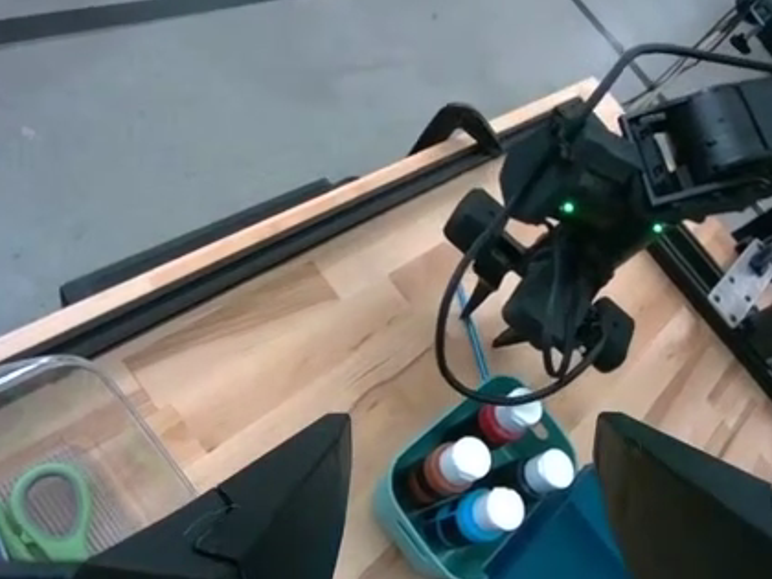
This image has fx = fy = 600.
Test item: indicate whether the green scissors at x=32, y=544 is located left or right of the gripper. Left.
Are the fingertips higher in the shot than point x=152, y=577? Yes.
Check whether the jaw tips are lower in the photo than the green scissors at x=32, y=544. No.
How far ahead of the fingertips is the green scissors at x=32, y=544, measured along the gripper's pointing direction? Roughly 6.9 inches.
